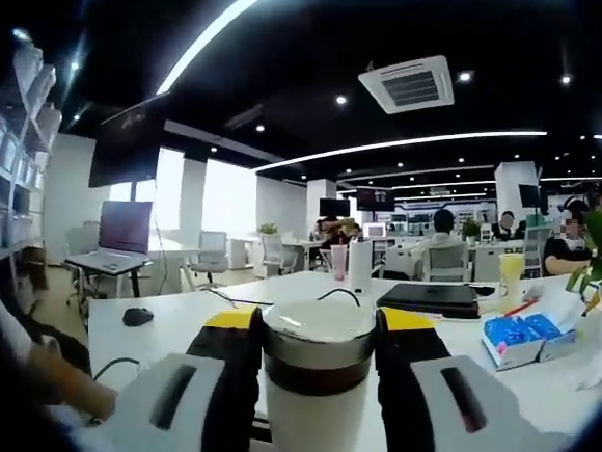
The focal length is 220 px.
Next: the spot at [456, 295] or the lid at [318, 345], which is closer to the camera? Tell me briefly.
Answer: I'd say the lid at [318, 345].
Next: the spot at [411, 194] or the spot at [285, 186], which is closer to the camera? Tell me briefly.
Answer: I'd say the spot at [411, 194].
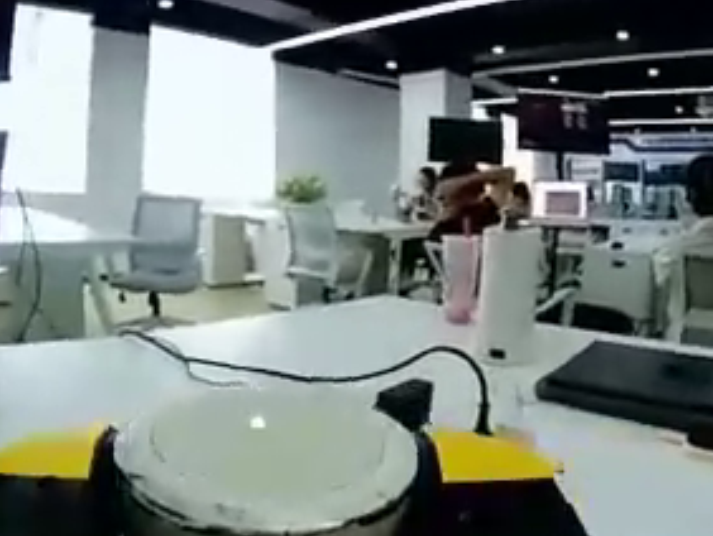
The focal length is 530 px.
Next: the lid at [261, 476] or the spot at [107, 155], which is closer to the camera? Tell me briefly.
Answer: I'd say the lid at [261, 476].
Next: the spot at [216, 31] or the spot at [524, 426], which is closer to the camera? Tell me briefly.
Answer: I'd say the spot at [524, 426].
